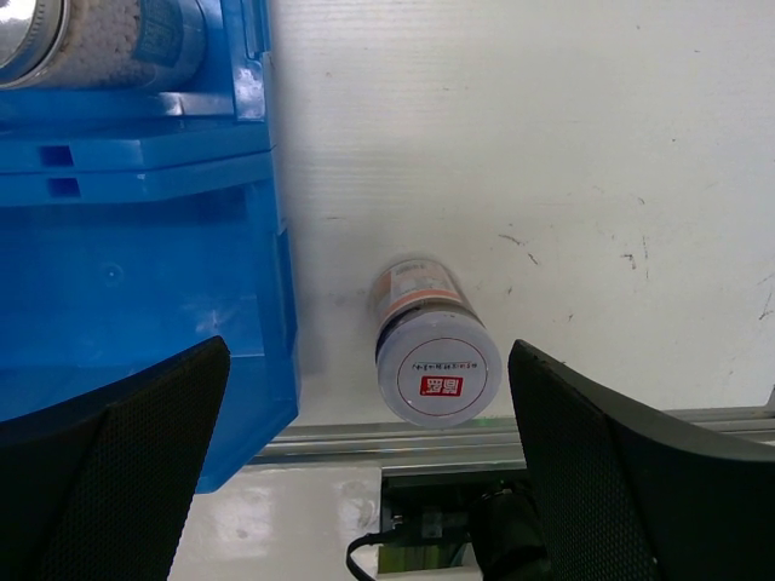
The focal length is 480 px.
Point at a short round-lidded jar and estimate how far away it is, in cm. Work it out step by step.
Pixel: (437, 354)
Opposite edges: (378, 373), (476, 316)
Apparent span = sqrt((476 - 378)^2 + (373 - 316)^2) = 113 px
True span: about 5.5 cm
Distance from the camera = focal length * true span / apparent span = 480 * 5.5 / 113 = 23.4 cm
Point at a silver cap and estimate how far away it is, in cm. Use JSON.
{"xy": [30, 23], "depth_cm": 11.4}
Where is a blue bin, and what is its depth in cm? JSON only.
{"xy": [143, 235], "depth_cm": 28.5}
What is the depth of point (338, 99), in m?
0.266
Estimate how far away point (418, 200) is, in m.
0.292
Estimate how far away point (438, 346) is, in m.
0.225
